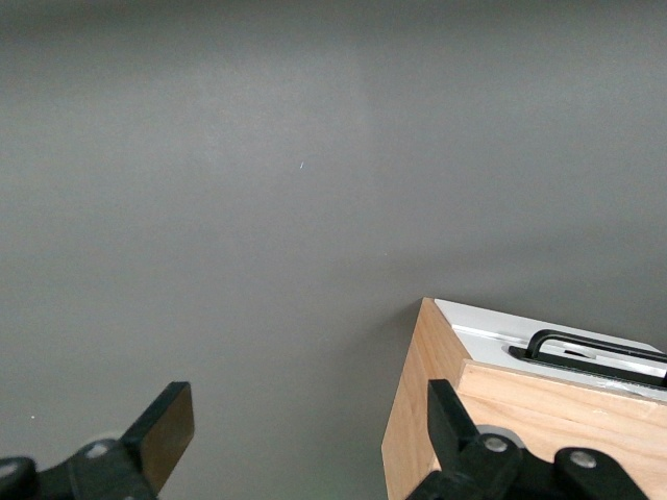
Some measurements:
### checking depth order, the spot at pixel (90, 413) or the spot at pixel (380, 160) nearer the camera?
the spot at pixel (380, 160)

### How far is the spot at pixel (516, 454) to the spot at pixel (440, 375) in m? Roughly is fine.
0.36 meters

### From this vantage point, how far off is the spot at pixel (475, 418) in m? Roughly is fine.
0.39 meters

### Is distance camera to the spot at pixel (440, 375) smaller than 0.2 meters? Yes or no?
no

